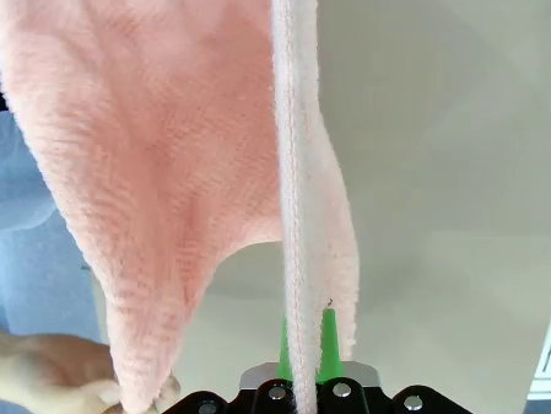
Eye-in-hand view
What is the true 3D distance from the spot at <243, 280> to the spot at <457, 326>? 10.3 inches
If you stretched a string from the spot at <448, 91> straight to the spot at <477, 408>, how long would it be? 16.0 inches
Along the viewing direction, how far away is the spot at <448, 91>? 16.7 inches
